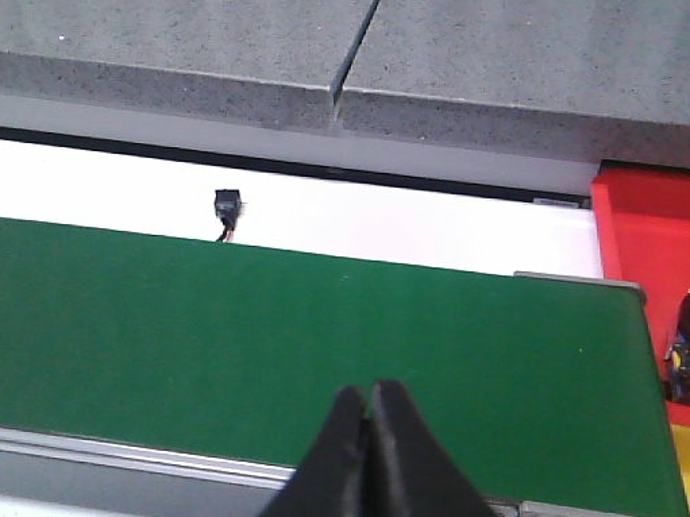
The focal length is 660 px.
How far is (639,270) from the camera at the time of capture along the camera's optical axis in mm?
510

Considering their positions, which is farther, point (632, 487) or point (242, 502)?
point (242, 502)

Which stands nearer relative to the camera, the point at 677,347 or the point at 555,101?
the point at 677,347

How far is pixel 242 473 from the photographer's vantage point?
318mm

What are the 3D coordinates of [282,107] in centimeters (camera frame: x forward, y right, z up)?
(54.4, -5.1, 12.3)

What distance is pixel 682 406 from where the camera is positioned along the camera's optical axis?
15.02 inches

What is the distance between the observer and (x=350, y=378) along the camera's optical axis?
0.350 meters

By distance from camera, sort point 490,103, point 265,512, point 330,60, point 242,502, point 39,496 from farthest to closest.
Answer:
point 330,60 > point 490,103 > point 39,496 > point 242,502 > point 265,512

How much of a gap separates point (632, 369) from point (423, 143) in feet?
0.886

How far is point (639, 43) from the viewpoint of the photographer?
0.594 m

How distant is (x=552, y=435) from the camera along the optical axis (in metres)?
0.325

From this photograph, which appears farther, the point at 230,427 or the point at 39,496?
the point at 39,496

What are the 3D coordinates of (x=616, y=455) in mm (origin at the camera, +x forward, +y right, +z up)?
(317, 130, -94)

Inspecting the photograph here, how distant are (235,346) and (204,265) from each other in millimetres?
69

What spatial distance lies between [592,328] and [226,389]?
20.5cm

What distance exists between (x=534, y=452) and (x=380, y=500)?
25.2 centimetres

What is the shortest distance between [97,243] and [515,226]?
32.3 centimetres

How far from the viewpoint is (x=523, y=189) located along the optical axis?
0.580m

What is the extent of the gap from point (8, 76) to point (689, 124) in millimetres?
557

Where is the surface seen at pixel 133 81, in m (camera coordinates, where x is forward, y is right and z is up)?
(0.559, -0.175, 0.147)

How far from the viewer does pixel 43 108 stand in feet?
2.032

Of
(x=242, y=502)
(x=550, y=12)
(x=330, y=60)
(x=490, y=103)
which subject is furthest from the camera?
(x=550, y=12)

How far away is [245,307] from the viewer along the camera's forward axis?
38.7 cm
